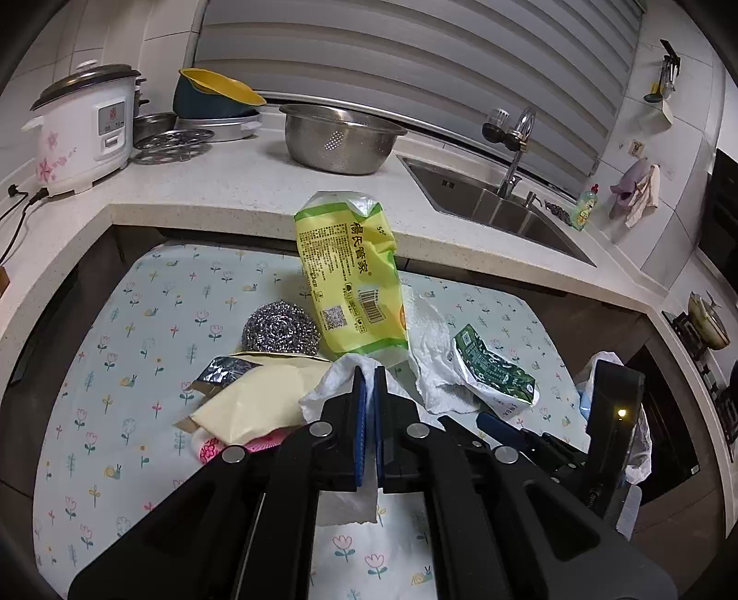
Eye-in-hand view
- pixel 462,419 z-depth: 27 cm.
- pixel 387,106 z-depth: 77 cm.
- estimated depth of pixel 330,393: 14 cm.
